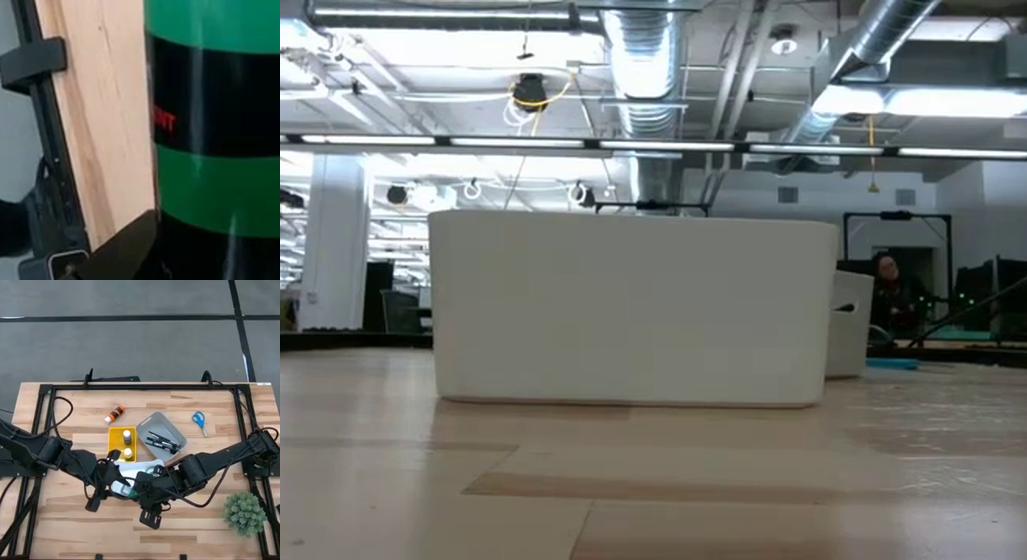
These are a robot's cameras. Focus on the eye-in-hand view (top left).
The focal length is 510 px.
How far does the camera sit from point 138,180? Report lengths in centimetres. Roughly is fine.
37

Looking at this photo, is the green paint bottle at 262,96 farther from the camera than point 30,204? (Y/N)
N

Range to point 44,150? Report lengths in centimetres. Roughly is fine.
40

